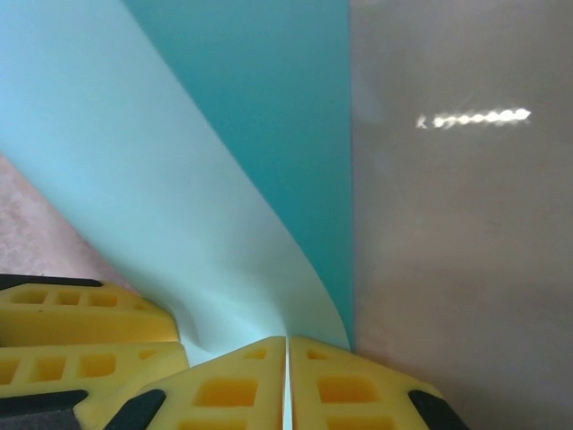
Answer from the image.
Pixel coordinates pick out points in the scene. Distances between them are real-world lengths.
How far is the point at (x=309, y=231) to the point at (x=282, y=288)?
around 19 millimetres
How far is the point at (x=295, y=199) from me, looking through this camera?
around 76 millimetres
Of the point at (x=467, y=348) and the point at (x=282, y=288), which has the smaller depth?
the point at (x=467, y=348)
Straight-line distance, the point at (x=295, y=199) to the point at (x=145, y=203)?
around 63 millimetres
